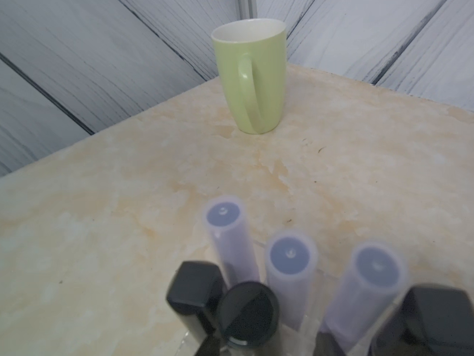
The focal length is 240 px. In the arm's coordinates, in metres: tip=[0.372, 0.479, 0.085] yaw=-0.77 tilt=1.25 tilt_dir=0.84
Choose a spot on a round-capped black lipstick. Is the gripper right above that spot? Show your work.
Round-capped black lipstick: pixel (248, 315)
Spot straight below the gripper: (268, 340)
Gap right in the image: about -0.004 m
Gap up in the image: about 0.000 m
Image right, in the arm's axes = (cos(yaw), sin(yaw)) = (cos(-0.77), sin(-0.77)) = (0.718, -0.696)
Image up, in the arm's axes = (-sin(yaw), cos(yaw)) = (0.696, 0.718)
Move = gap right * image right + gap up * image up = -0.004 * (0.718, -0.696) + 0.000 * (0.696, 0.718) = (-0.003, 0.003) m
New position = tip + move = (0.372, 0.479) + (-0.003, 0.003) = (0.369, 0.482) m
Length of the move = sqrt((-0.003)^2 + 0.003^2) = 0.004 m
Lined up (within 0.02 m)? 0.004 < 0.02, so yes
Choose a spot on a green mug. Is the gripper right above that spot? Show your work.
Green mug: pixel (250, 82)
Spot straight below the gripper: (268, 340)
Gap right in the image: about -0.019 m
Gap up in the image: about 0.215 m
Image right, in the arm's axes = (cos(yaw), sin(yaw)) = (cos(-0.77), sin(-0.77)) = (0.718, -0.696)
Image up, in the arm's axes = (-sin(yaw), cos(yaw)) = (0.696, 0.718)
Move = gap right * image right + gap up * image up = -0.019 * (0.718, -0.696) + 0.215 * (0.696, 0.718) = (0.136, 0.168) m
New position = tip + move = (0.372, 0.479) + (0.136, 0.168) = (0.508, 0.647) m
Length of the move = sqrt(0.136^2 + 0.168^2) = 0.216 m
Lined up (within 0.02 m)? 0.216 >= 0.02, so no
